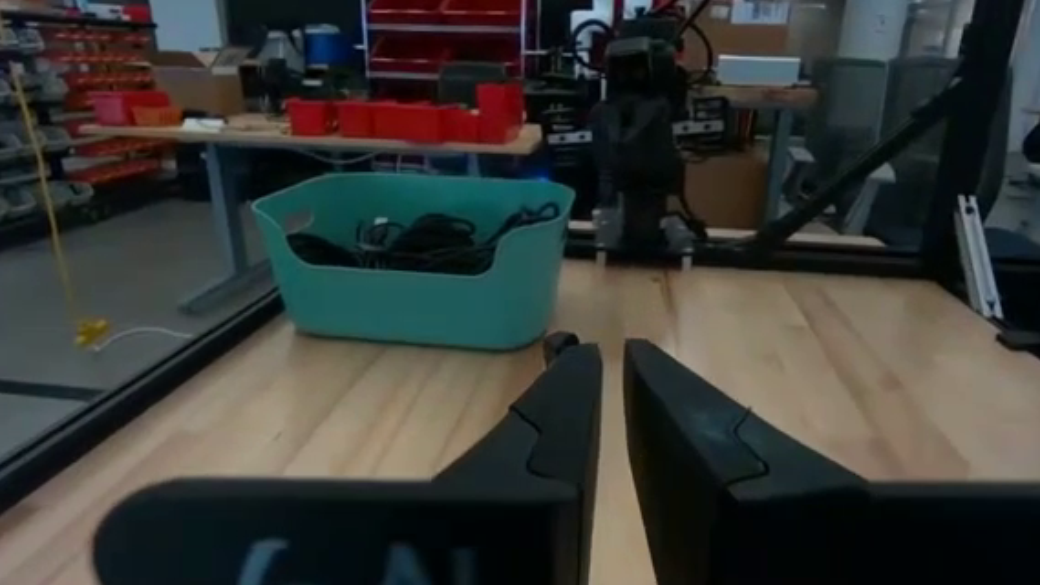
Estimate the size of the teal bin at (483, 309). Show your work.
Physical size: about 25.1 cm
Opposite edges: (267, 252), (560, 267)
Apparent size = sqrt((560 - 267)^2 + (267 - 252)^2) = 293 px
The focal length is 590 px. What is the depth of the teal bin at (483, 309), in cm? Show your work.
Distance from the camera = focal length * physical size / apparent size = 590 * 25.1 / 293 = 50.5 cm
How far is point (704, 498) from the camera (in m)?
0.067
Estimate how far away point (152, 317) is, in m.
2.524
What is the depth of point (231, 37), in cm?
433.4
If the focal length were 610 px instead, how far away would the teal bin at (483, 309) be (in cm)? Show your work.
Distance from the camera = focal length * physical size / apparent size = 610 * 25.1 / 293 = 52.3 cm
